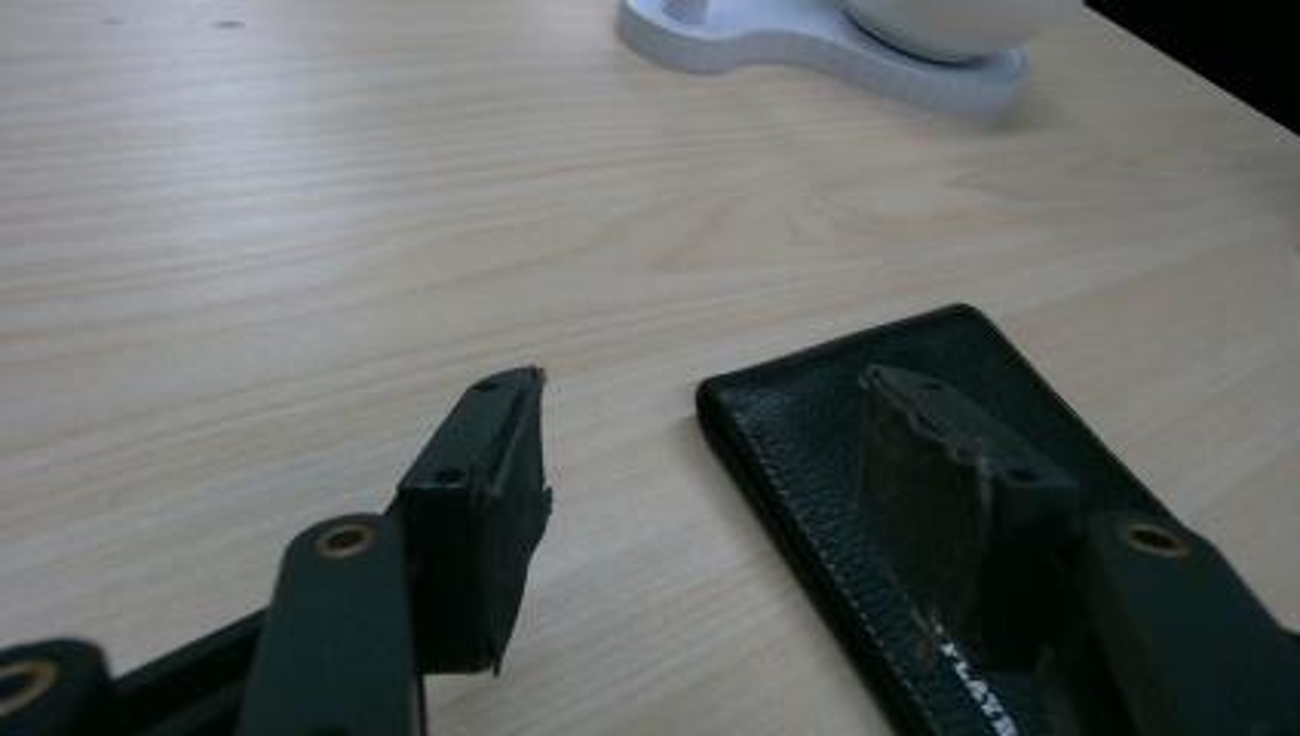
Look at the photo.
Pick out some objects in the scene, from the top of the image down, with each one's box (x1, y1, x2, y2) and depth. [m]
gray plastic stand: [616, 0, 1027, 117], 0.280 m
black leather wallet: [696, 307, 1168, 733], 0.165 m

